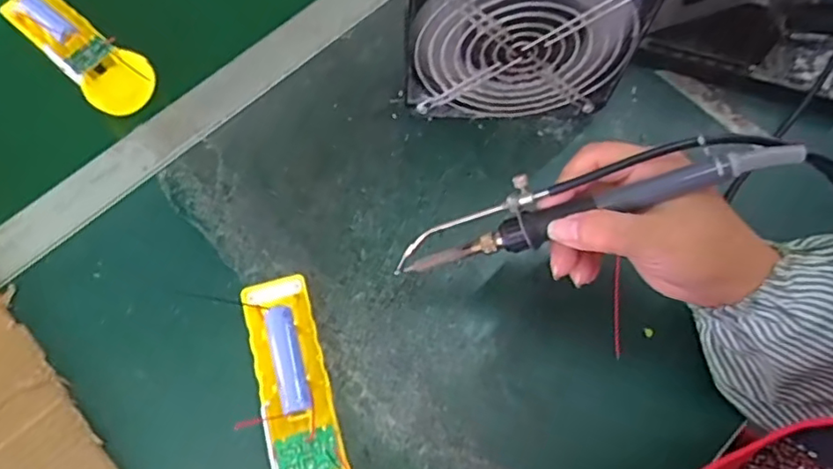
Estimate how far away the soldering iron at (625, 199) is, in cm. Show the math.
Edges: (400, 274), (803, 145)
Physical size parallel to the image plane ≈ 22.6 cm
Apparent size = √((803 − 400)² + (274 − 145)²) = 423 px
Focal length ≈ 590 px
Distance from the camera = focal length × physical size / apparent size = 590 × 22.6 / 423 = 31.5 cm
